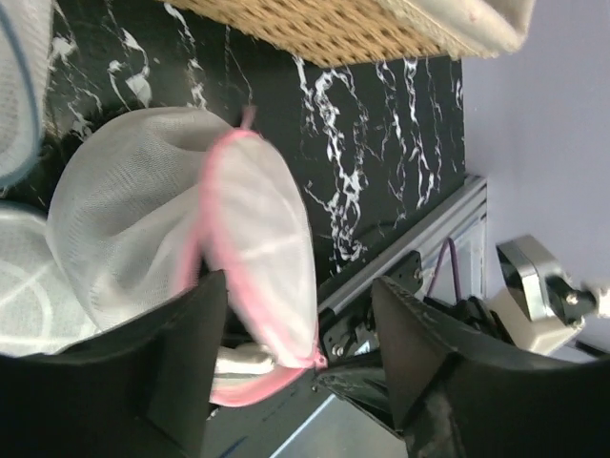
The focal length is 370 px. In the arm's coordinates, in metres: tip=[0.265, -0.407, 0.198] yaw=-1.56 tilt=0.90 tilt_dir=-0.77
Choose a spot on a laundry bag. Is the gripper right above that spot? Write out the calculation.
Laundry bag: at (170, 191)
Spot straight below the gripper: (242, 252)
Gap right in the image ≈ -0.015 m
Gap up in the image ≈ 0.025 m
Image right, in the arm's axes = (cos(yaw), sin(yaw)) = (cos(-1.56), sin(-1.56)) = (0.011, -1.000)
Image up, in the arm's axes = (-sin(yaw), cos(yaw)) = (1.000, 0.011)
Move = gap right · image right + gap up · image up = -0.015 · (0.011, -1.000) + 0.025 · (1.000, 0.011) = (0.025, 0.015) m
New position = tip + move = (0.265, -0.407) + (0.025, 0.015) = (0.290, -0.392) m
Distance to move = √(0.025² + 0.015²) = 0.029 m
Lined up (within 0.02 m)? 0.029 ≥ 0.02, so no
